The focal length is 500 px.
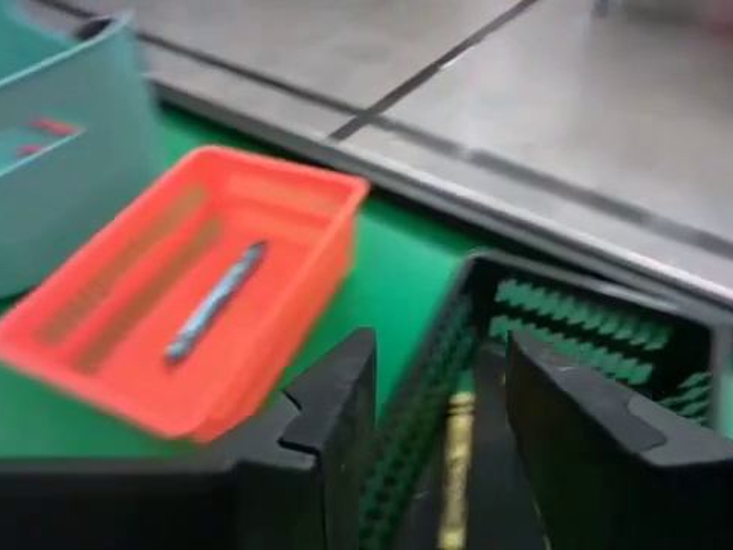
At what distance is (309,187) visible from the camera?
285mm

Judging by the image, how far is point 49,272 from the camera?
1.045 ft

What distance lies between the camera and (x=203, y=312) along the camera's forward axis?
283 millimetres

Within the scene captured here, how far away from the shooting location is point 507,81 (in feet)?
6.935

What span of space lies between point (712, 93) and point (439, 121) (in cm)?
114.4

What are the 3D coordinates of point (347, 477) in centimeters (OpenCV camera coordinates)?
(-0.3, 2.9, 7.3)

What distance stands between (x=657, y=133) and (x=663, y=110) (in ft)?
0.565

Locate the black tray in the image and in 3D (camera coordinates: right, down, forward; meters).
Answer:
(590, 330), at (0.104, 0.026, 0.222)

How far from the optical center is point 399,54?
2.350 meters

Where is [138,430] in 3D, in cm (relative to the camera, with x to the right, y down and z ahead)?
(-11.1, 7.6, 25.2)

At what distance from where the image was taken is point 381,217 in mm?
334

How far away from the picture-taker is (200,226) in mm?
311

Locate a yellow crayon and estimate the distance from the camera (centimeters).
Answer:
(452,457), 21.3 centimeters

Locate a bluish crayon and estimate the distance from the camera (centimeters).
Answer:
(217, 300), 28.8 centimeters

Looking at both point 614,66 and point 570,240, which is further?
point 614,66

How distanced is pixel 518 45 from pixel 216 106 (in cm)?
230.4

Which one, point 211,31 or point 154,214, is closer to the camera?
point 154,214

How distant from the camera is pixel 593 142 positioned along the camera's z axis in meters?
1.772

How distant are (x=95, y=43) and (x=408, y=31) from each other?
2.530m

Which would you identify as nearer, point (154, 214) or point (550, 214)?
point (154, 214)
